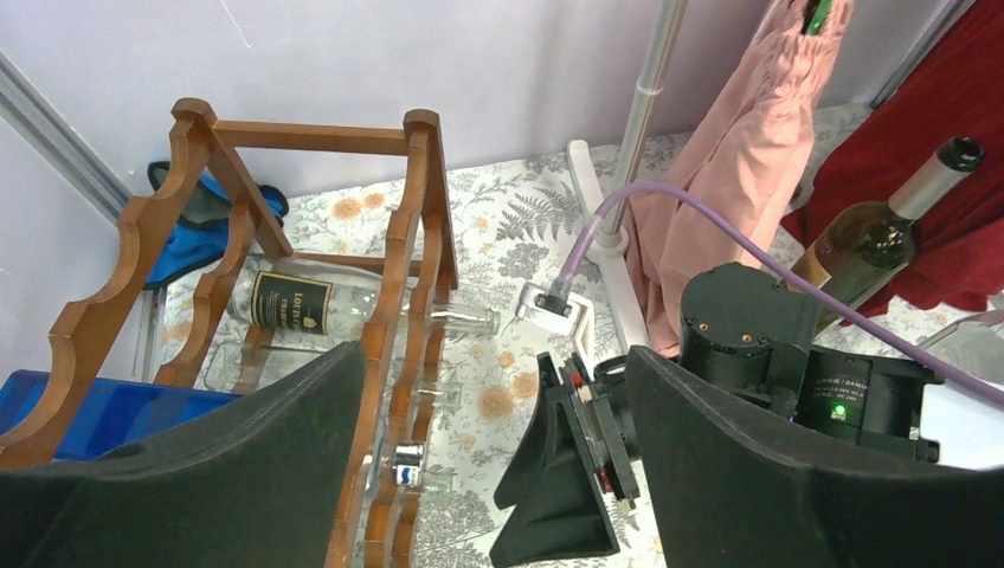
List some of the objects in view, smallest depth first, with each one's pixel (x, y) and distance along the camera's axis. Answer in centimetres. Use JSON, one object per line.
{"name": "pink cloth", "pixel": [747, 157], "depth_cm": 33.3}
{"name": "blue plastic tray", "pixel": [113, 413], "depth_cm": 37.0}
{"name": "wooden wine rack", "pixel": [392, 301], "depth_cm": 37.0}
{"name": "clear glass", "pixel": [405, 463], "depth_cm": 38.6}
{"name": "green wine bottle", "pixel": [867, 244], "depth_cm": 46.5}
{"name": "clear glass bottle", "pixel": [295, 294], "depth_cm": 54.3}
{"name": "red cloth", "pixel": [958, 89], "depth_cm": 54.4}
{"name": "clear glass", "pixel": [354, 291], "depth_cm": 56.5}
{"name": "clear glass", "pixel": [231, 362], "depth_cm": 56.5}
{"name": "blue black shoe", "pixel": [199, 238], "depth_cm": 65.1}
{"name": "white metal stand", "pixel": [609, 246], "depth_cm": 66.2}

